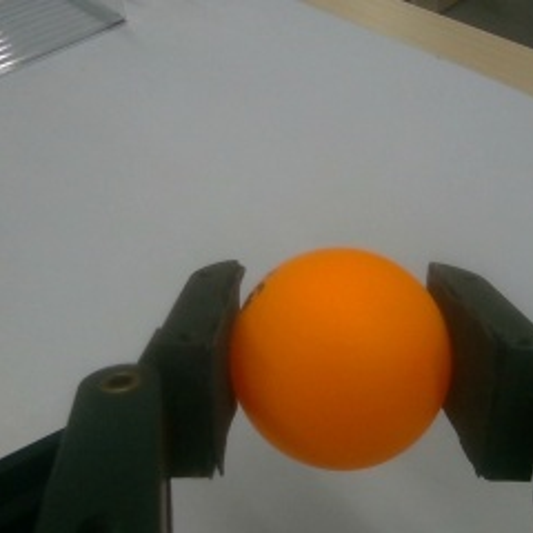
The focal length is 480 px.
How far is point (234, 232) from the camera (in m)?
0.221
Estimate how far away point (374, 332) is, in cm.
7.4
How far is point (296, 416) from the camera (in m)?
0.075
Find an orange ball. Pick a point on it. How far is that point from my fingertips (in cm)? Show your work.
Where the fingertips would meet: pixel (326, 294), depth ≈ 11.2 cm
Orange ball: pixel (338, 343), depth ≈ 7.3 cm
Ahead = object depth − fingertip depth = 7.3 − 11.2 = -3.9 cm
Right of the fingertips ≈ -0.1 cm
Down from the fingertips ≈ 0.5 cm
Total distance = √(ahead² + right² + down²) = √((-3.9)² + (-0.1)² + 0.5²) = 3.9 cm
